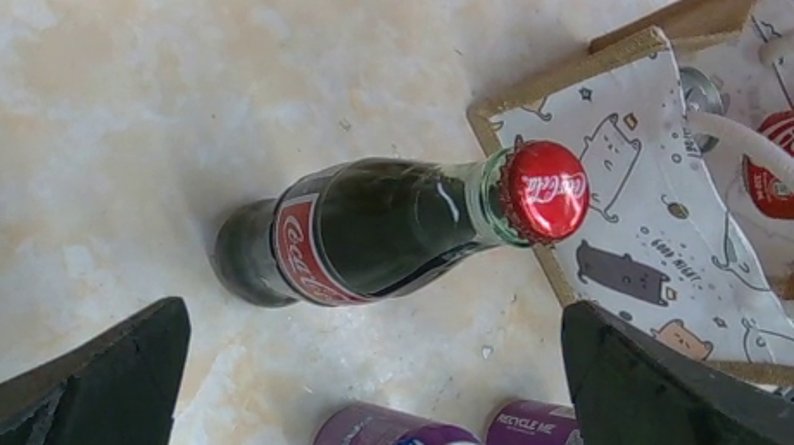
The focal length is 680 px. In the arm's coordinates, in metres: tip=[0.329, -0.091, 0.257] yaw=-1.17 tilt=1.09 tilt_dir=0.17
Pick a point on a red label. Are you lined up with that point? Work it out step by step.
Red label: at (302, 269)
Where the gripper would land, going straight down: (201, 337)
Gap right in the picture ≈ 0.018 m
Gap up in the picture ≈ 0.024 m
Picture right, in the arm's axes = (cos(yaw), sin(yaw)) = (cos(-1.17), sin(-1.17)) = (0.390, -0.921)
Picture up, in the arm's axes = (-sin(yaw), cos(yaw)) = (0.921, 0.390)
Move = gap right × picture right + gap up × picture up = 0.018 × (0.390, -0.921) + 0.024 × (0.921, 0.390) = (0.029, -0.007) m
Target = tip + move = (0.329, -0.091) + (0.029, -0.007) = (0.358, -0.098) m
Length of the move = √(0.029² + (-0.007)²) = 0.030 m
Lined up (within 0.02 m)? 0.030 ≥ 0.02, so no
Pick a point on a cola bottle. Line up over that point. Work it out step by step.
Cola bottle: at (368, 230)
Where the gripper would land, going straight down: (201, 337)
Gap right in the picture ≈ 0.027 m
Gap up in the picture ≈ 0.034 m
Picture right, in the arm's axes = (cos(yaw), sin(yaw)) = (cos(-1.17), sin(-1.17)) = (0.390, -0.921)
Picture up, in the arm's axes = (-sin(yaw), cos(yaw)) = (0.921, 0.390)
Move = gap right × picture right + gap up × picture up = 0.027 × (0.390, -0.921) + 0.034 × (0.921, 0.390) = (0.042, -0.012) m
Target = tip + move = (0.329, -0.091) + (0.042, -0.012) = (0.371, -0.103) m
Length of the move = √(0.042² + (-0.012)²) = 0.044 m
Lined up already (within 0.02 m)? 0.044 ≥ 0.02, so no
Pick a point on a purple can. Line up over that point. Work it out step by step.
Purple can: at (532, 437)
Where the gripper would land, going straight down: (201, 337)
Gap right in the picture ≈ 0.191 m
Gap up in the picture ≈ -0.058 m
Picture right, in the arm's axes = (cos(yaw), sin(yaw)) = (cos(-1.17), sin(-1.17)) = (0.390, -0.921)
Picture up, in the arm's axes = (-sin(yaw), cos(yaw)) = (0.921, 0.390)
Move = gap right × picture right + gap up × picture up = 0.191 × (0.390, -0.921) + (-0.058) × (0.921, 0.390) = (0.021, -0.199) m
Target = tip + move = (0.329, -0.091) + (0.021, -0.199) = (0.350, -0.290) m
Length of the move = √(0.021² + (-0.199)²) = 0.200 m
Lined up already (within 0.02 m)? 0.200 ≥ 0.02, so no
